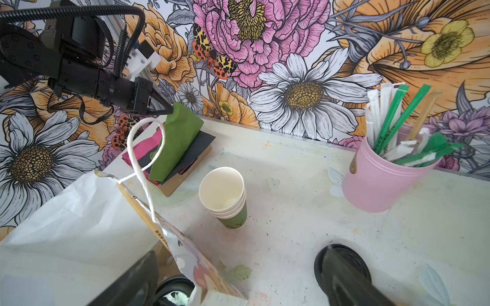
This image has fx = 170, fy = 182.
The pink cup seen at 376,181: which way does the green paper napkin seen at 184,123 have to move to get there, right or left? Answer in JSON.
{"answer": "right"}
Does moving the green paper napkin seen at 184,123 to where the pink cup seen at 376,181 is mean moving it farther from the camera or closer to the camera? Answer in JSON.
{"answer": "closer"}
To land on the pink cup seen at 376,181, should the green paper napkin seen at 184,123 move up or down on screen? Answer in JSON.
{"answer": "down"}
